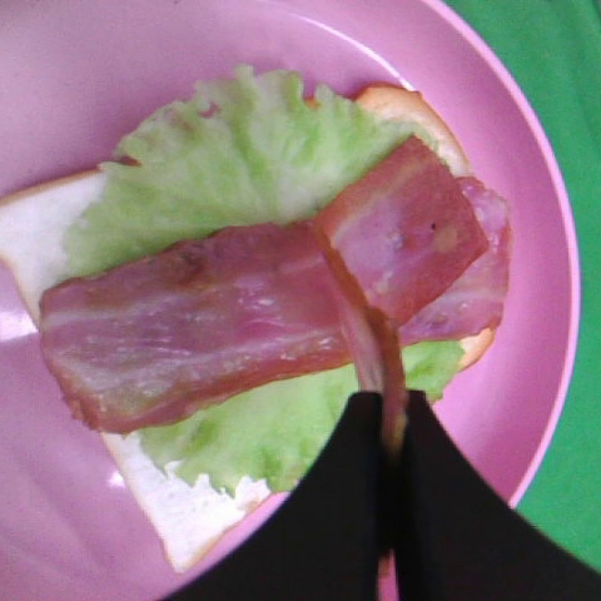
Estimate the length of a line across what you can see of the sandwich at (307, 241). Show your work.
True size: about 12.9 cm
Edge pixels: (66, 401), (457, 142)
Size in the image = sqrt((457 - 66)^2 + (401 - 142)^2) = 469 px
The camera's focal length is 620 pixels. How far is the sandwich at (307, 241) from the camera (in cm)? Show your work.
Depth = focal length * true size / size in the image = 620 * 12.9 / 469 = 17.1 cm
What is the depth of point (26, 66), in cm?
16.1
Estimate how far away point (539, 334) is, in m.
0.210
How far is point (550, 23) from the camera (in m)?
0.225
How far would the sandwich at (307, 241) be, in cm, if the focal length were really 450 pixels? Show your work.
Depth = focal length * true size / size in the image = 450 * 12.9 / 469 = 12.4 cm
